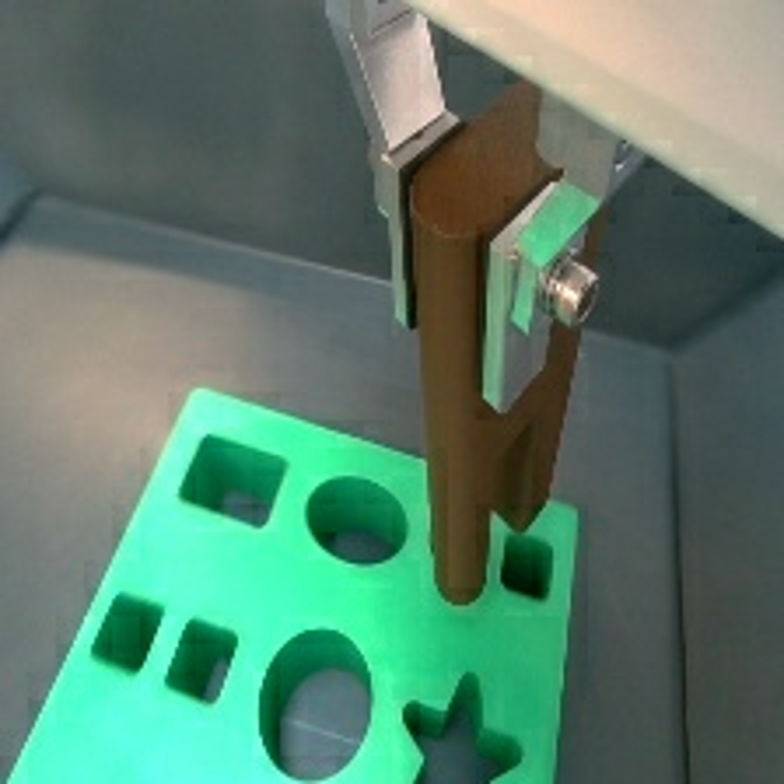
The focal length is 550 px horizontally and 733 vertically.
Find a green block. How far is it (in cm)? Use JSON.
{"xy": [232, 582], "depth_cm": 27.6}
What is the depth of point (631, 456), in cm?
38.1
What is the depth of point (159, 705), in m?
0.250
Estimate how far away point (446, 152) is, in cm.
12.4
